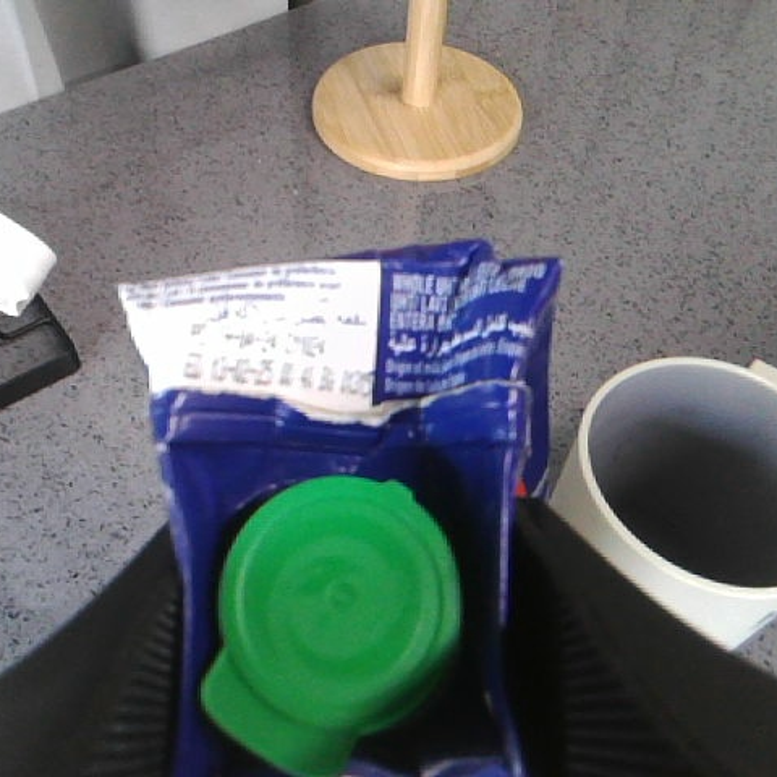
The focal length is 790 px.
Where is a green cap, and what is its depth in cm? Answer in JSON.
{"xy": [337, 624], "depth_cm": 8.8}
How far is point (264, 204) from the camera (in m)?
0.459
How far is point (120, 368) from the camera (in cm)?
38.1
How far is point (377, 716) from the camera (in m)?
0.087
